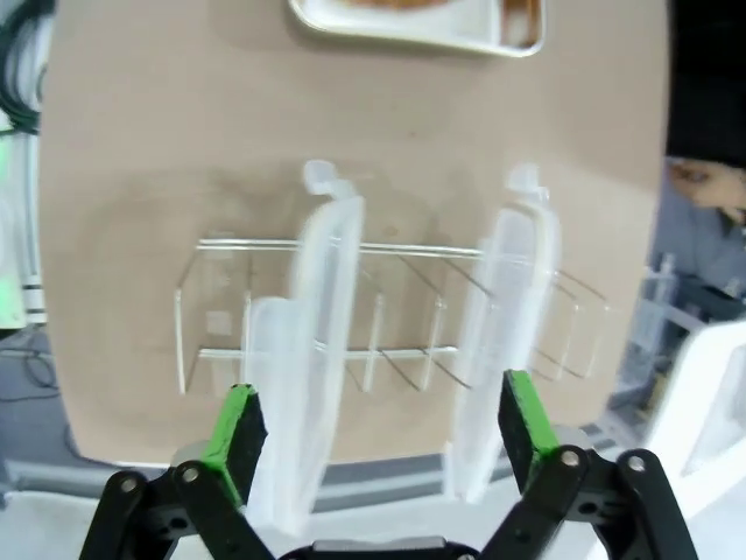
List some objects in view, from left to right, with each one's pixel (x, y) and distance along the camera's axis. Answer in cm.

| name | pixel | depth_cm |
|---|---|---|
| metal wire rack | [416, 364] | 37.6 |
| white tray | [477, 26] | 29.3 |
| white chair | [697, 433] | 61.1 |

